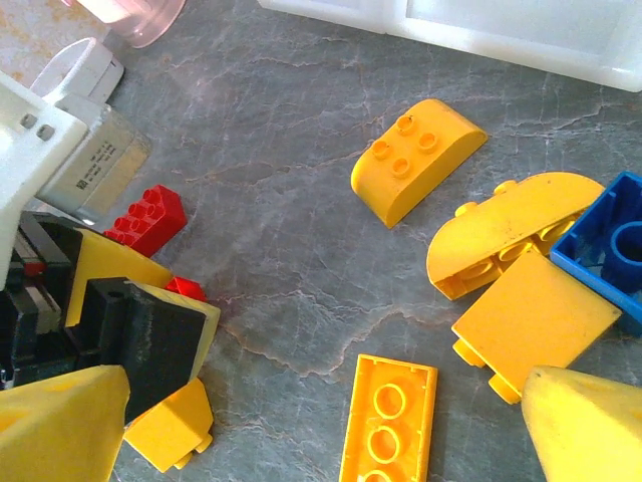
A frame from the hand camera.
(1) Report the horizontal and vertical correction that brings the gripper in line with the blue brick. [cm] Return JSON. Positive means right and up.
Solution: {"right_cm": 9.0, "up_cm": 1.3}
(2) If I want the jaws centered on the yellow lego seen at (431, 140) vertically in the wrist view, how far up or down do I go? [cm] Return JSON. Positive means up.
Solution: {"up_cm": 3.5}
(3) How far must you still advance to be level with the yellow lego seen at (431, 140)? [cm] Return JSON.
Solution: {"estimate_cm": 10.9}
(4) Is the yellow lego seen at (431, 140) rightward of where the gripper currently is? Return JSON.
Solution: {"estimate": true}
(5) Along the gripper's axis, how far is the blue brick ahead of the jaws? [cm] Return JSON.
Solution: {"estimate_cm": 4.4}
